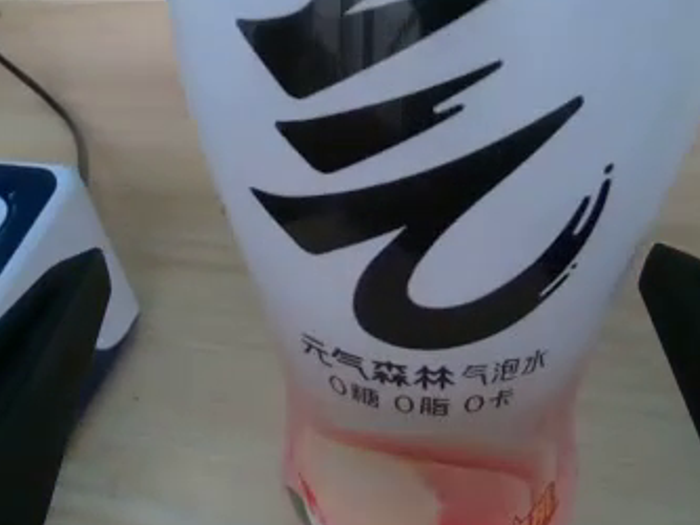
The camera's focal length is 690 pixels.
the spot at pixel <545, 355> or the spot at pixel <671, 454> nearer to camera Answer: the spot at pixel <545, 355>
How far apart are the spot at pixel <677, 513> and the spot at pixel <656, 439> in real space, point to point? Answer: 20 millimeters
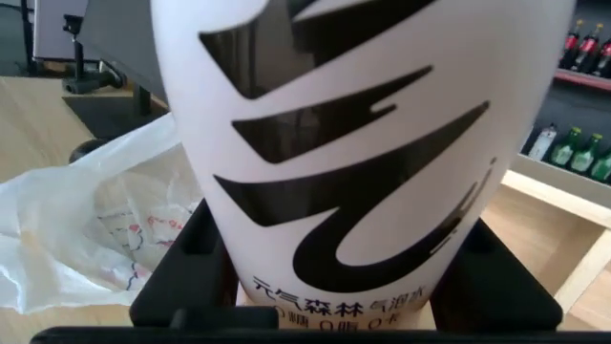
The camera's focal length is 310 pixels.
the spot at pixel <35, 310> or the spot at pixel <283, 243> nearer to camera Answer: the spot at pixel <283, 243>
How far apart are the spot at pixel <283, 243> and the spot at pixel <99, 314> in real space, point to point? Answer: 248 millimeters
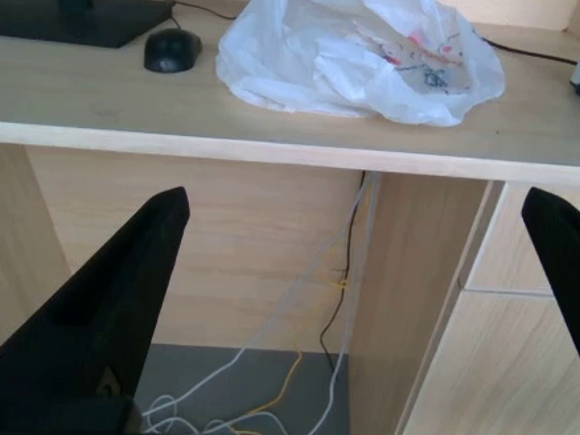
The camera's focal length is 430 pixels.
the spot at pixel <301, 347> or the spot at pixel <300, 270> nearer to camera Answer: the spot at pixel <300, 270>
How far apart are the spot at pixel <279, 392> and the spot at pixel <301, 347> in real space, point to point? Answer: 132 millimeters
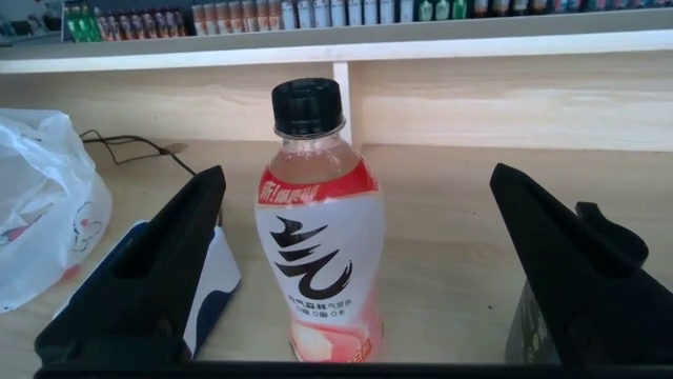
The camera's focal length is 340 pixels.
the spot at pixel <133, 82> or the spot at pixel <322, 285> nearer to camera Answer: the spot at pixel <322, 285>
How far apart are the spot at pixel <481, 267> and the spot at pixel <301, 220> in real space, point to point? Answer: 202 millimeters
